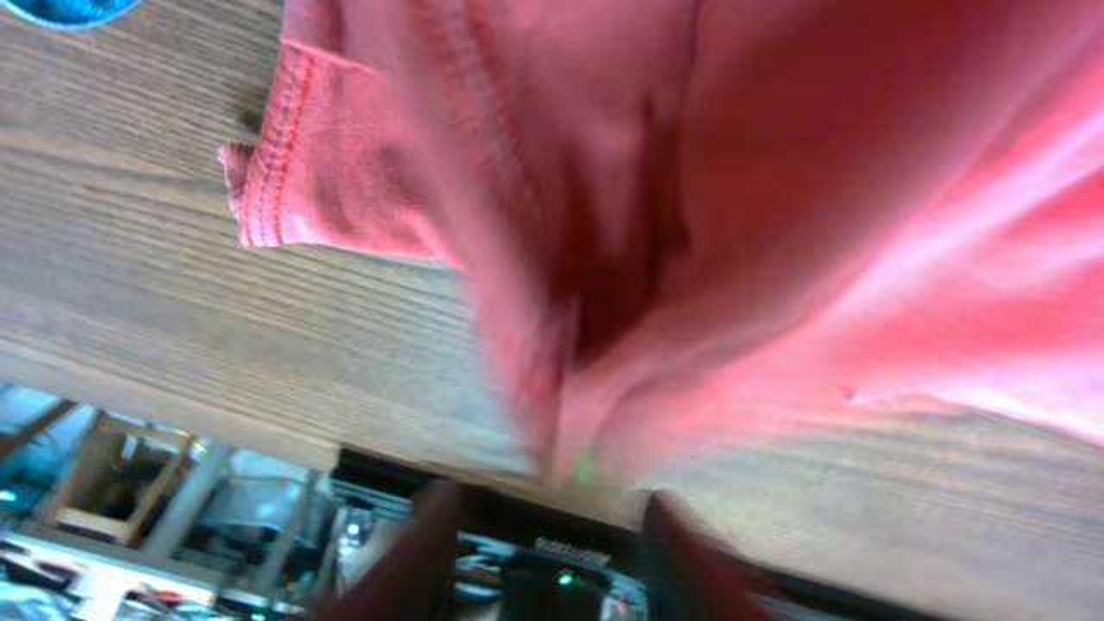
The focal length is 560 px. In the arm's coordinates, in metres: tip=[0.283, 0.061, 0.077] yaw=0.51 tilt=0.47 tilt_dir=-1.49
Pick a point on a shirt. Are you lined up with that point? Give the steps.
Shirt: at (777, 207)
Where the gripper would land: (616, 208)
Error right in the picture ≈ 0.038 m
Error up in the picture ≈ 0.009 m
Picture right, in the arm's axes = (cos(yaw), sin(yaw)) = (cos(0.51), sin(0.51)) = (0.873, 0.488)
Picture up, in the arm's axes = (-sin(yaw), cos(yaw)) = (-0.488, 0.873)
Move = error right × picture right + error up × picture up = 0.038 × (0.873, 0.488) + 0.009 × (-0.488, 0.873) = (0.029, 0.026) m
Target = tip + move = (0.283, 0.061) + (0.029, 0.026) = (0.312, 0.087) m
Distance to move = √(0.029² + 0.026²) = 0.039 m
Lined up (within 0.02 m)? 0.039 ≥ 0.02, so no
